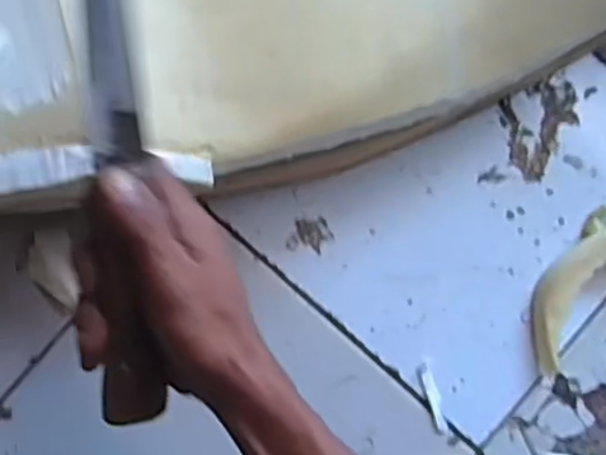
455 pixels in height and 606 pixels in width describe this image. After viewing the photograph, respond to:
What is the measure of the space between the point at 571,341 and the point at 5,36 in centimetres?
46.9

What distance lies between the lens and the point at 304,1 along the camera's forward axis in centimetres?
49.4

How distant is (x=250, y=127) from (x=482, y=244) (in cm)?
22.8

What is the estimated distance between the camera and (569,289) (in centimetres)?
62.3

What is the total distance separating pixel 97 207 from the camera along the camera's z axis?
388 mm

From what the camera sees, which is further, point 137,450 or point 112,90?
point 137,450

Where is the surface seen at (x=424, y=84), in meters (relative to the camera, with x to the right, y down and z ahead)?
(0.075, -0.091, 0.514)

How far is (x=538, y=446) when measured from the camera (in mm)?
632

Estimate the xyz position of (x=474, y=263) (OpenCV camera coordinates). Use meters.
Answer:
(0.129, 0.028, 0.627)

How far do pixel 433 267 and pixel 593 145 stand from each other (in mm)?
158

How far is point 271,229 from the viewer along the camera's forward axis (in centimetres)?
60.3

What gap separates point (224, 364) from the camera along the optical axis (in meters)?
0.383

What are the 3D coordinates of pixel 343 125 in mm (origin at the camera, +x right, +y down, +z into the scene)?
(24, -66, 517)

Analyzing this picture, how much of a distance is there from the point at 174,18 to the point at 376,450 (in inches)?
13.91

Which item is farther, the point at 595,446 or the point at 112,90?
the point at 595,446

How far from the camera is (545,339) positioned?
24.73 inches

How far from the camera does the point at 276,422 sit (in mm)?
394

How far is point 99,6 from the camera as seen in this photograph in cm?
36.4

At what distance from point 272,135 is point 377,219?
0.474ft

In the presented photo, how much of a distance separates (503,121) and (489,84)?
3.30 inches
